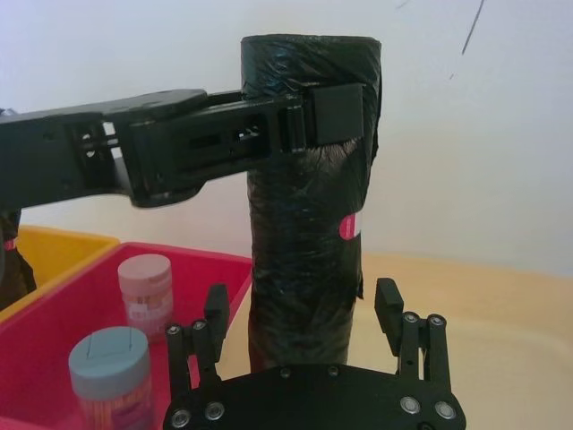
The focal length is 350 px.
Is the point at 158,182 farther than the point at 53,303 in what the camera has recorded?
No

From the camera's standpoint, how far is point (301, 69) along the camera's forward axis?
0.112 m

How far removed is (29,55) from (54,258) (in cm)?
27.2

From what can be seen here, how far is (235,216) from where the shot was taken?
1.637ft

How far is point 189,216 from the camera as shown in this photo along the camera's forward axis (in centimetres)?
51.4

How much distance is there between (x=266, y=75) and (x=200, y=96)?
2.3 centimetres

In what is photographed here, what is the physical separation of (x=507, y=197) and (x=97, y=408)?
1.507 feet

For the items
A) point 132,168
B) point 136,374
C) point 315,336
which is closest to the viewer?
point 132,168

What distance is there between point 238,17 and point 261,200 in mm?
346

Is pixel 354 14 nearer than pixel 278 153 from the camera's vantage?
No

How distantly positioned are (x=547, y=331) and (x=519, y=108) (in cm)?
25.2

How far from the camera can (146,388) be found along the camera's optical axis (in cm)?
24.9

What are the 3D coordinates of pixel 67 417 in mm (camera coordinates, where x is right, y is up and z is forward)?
(-179, -165, 284)

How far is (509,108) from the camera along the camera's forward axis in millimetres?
385

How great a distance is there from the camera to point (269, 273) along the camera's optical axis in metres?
0.143

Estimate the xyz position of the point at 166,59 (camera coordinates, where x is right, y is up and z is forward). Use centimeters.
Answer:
(-14.9, 19.0, 42.8)

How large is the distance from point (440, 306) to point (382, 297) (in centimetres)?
30.1

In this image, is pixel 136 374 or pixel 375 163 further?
pixel 375 163

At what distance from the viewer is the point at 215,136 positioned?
0.328 ft

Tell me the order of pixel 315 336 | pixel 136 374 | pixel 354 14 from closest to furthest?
pixel 315 336
pixel 136 374
pixel 354 14

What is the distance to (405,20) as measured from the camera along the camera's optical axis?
1.221ft

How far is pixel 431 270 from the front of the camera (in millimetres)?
413

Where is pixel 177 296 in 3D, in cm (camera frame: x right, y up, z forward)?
(-13.3, -9.8, 42.2)
